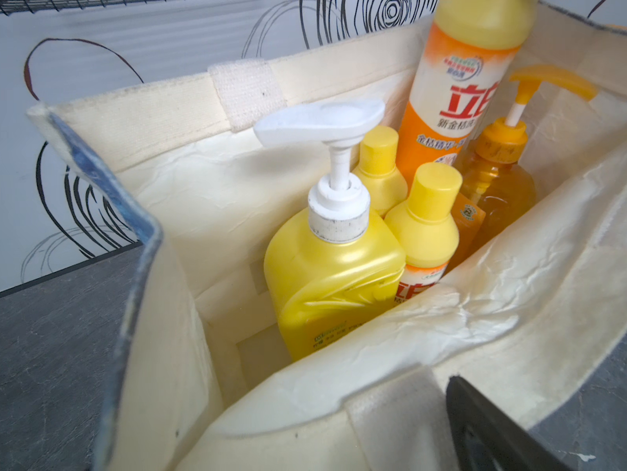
From the lens, the spot at pixel x=443, y=101 is about 0.168m away.
The camera is separated from the spot at pixel x=444, y=75 by 0.161m.
The distance between the lens and the spot at pixel x=217, y=68 is 0.149m.
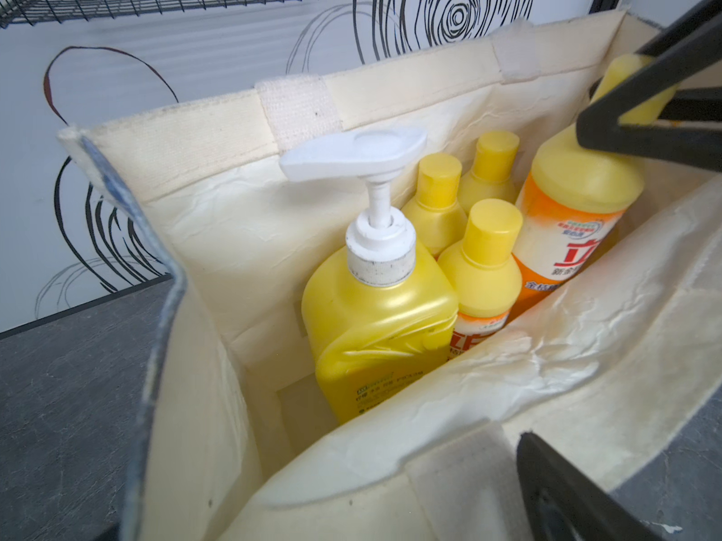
From the lens, the spot at pixel x=49, y=447 is about 0.329m away.
The camera is separated from the spot at pixel x=489, y=377 by 0.117m.
The distance between the lens and the spot at pixel x=429, y=358 is 0.183m.
